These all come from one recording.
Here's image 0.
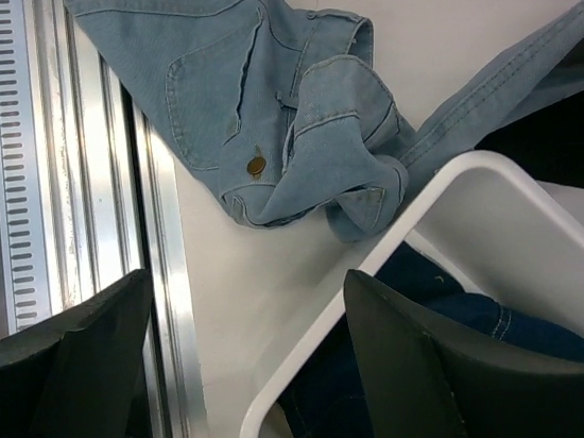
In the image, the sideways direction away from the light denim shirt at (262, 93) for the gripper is left.
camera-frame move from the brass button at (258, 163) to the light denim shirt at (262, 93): 0.4 cm to the right, 6.3 cm up and 2.4 cm forward
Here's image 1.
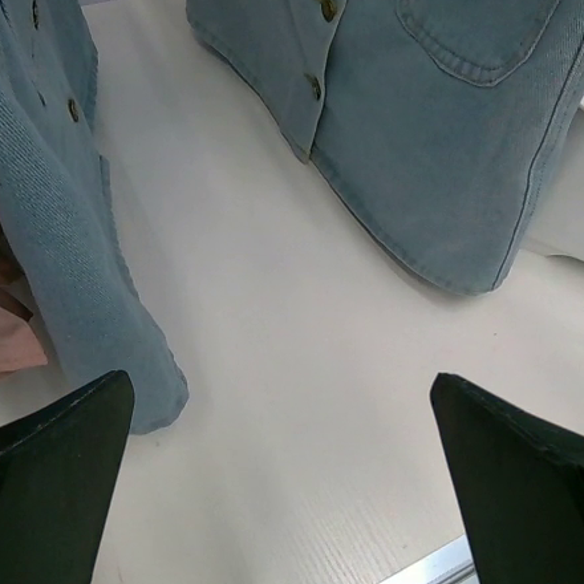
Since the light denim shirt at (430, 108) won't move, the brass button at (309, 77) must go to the right in the image to meet it.
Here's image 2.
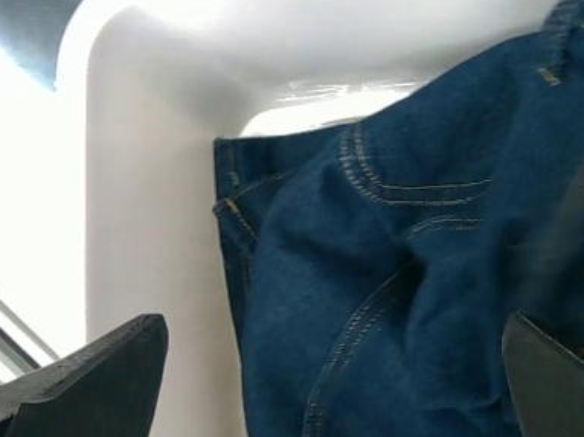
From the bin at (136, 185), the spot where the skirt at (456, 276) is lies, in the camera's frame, 14.6 cm to the right, 4.2 cm down and 3.7 cm back.
